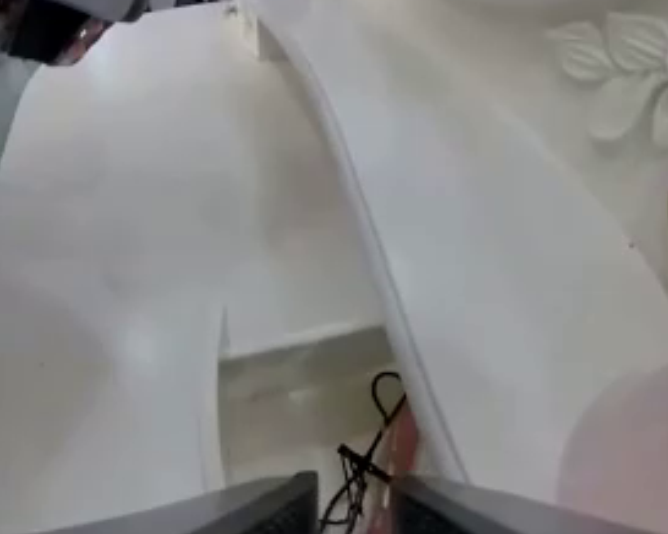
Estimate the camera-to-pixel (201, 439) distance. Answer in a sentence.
Pixel (201, 439) is at a depth of 17.8cm.

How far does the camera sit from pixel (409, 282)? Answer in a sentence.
The z-distance from the camera to pixel (409, 282) is 13.4cm.

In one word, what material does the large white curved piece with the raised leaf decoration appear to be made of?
Plastic

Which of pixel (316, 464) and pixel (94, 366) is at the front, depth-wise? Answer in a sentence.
Of pixel (316, 464) and pixel (94, 366), the one in front from the camera's view is pixel (316, 464).

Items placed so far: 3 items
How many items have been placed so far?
3 items

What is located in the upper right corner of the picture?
It is a white raised decoration shaped like leaves or petals.

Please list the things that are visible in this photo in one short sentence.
The photo shows smooth white curved surfaces, a raised leaf-like decoration, a thin black looped item, something reddish, and parts of a gripper.

